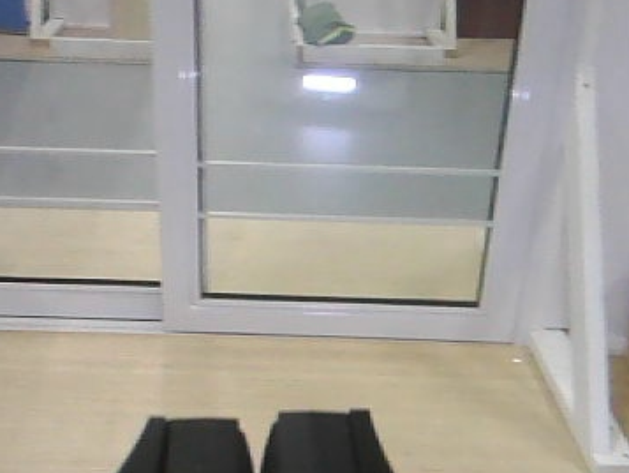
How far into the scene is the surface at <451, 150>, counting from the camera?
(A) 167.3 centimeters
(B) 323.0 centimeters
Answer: A
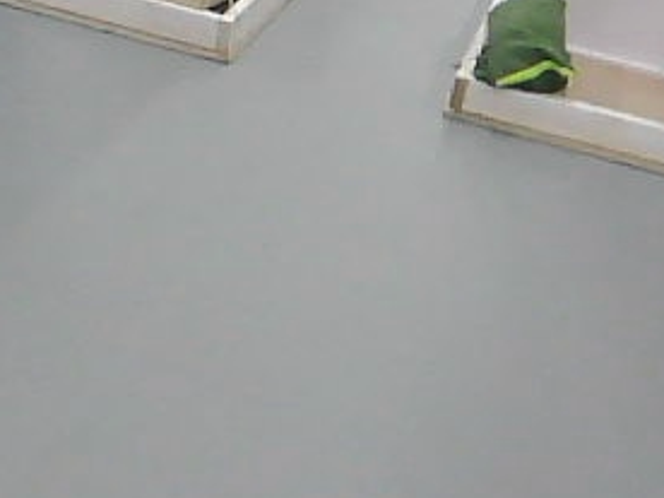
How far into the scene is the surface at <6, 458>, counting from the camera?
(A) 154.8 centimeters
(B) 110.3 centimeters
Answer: A
